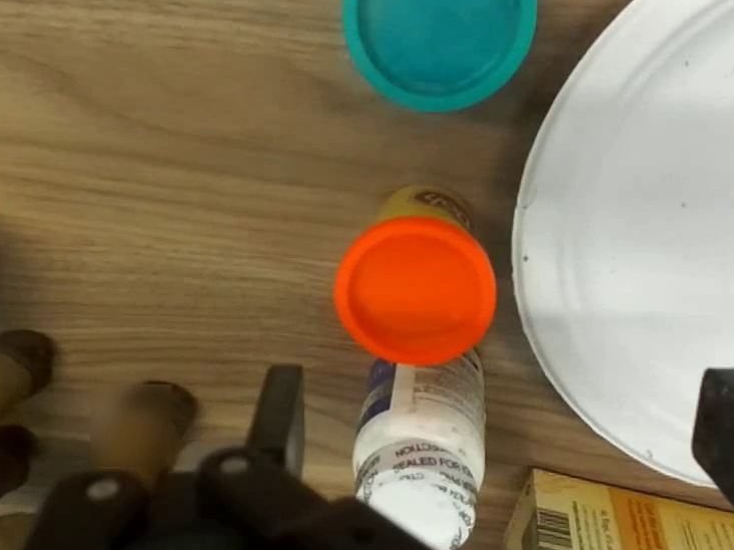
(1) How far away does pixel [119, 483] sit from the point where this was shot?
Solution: That's 4.2 in.
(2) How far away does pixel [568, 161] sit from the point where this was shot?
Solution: That's 9.6 in.
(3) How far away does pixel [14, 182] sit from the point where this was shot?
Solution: That's 11.6 in.
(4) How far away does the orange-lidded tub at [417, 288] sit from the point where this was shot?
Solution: That's 9.2 in.
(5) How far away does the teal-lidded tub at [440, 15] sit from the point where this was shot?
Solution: That's 7.8 in.
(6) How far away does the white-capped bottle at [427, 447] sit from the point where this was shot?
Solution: That's 9.1 in.
